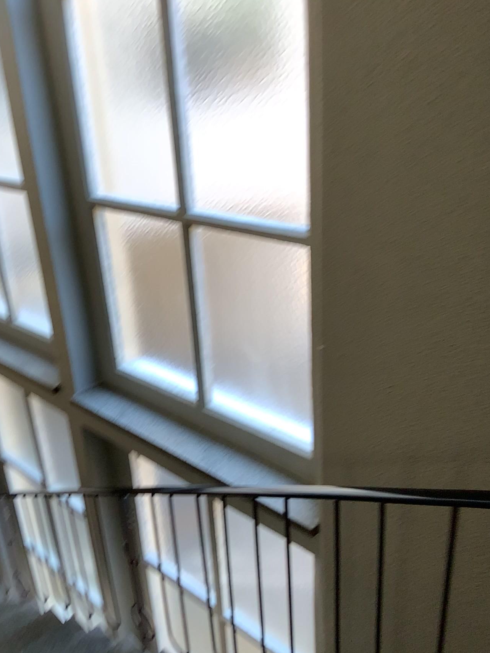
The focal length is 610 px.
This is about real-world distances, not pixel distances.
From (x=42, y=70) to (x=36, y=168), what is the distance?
419 millimetres

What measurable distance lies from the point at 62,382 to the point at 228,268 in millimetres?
1473

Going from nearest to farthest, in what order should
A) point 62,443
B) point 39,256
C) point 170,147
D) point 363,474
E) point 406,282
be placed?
1. point 406,282
2. point 363,474
3. point 170,147
4. point 39,256
5. point 62,443

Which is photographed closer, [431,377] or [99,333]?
[431,377]

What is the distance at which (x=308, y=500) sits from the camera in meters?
2.06

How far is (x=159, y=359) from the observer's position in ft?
10.4

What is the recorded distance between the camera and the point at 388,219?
4.96 ft

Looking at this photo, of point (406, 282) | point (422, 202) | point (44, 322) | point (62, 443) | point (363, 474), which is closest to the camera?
point (422, 202)

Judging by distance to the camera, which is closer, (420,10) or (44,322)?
(420,10)

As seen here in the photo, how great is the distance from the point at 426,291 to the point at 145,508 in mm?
1697

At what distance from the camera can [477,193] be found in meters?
1.33

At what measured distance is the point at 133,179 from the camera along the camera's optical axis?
105 inches

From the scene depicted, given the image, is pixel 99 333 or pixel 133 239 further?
pixel 99 333

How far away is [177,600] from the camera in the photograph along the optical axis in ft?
8.59

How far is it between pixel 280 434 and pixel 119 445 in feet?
3.08

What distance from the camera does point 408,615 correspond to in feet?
6.30

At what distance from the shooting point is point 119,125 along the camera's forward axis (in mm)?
2678

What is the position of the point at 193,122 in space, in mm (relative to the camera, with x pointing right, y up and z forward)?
(-192, 770, 2269)

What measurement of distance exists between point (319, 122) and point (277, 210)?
485 millimetres

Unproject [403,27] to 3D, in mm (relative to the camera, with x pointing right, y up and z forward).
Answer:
(351, 664, 1324)

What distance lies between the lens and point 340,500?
6.34 ft

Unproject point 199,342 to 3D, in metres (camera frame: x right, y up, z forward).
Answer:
(-0.19, -0.07, 2.61)

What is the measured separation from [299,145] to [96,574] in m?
2.59
